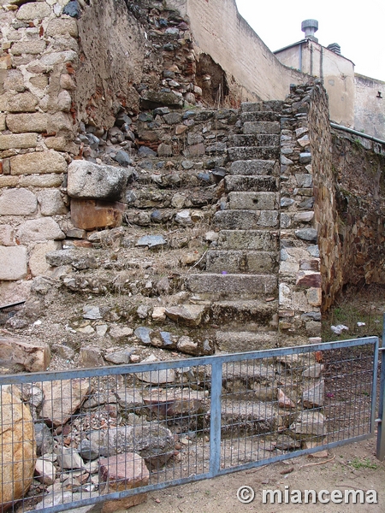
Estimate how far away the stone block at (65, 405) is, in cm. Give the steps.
Edges: (42, 389), (90, 389)
True span ≈ 29.2 cm
Span in pixels = 90 − 42 = 48 px
Focal length ≈ 450 px
Depth = focal length × true span ÷ span in pixels = 450 × 29.2 ÷ 48 = 273.8 cm
